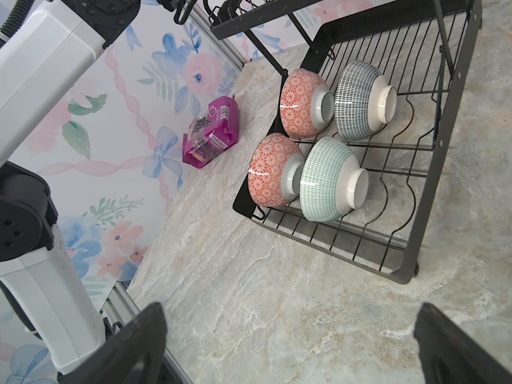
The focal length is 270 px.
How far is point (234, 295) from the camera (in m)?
0.46
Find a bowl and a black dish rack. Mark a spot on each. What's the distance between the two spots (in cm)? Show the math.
Bowl: pixel (274, 174), depth ~ 37.4 cm
Black dish rack: pixel (406, 36), depth ~ 49.0 cm
Difference across the image ~ 33.3 cm
Depth difference = 49.0 - 37.4 = 11.6 cm
Total distance = sqrt(difference across the image**2 + depth difference**2) = sqrt(33.3**2 + 11.6**2) = 35.3 cm
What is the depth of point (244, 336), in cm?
40.9
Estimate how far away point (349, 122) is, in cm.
36.9
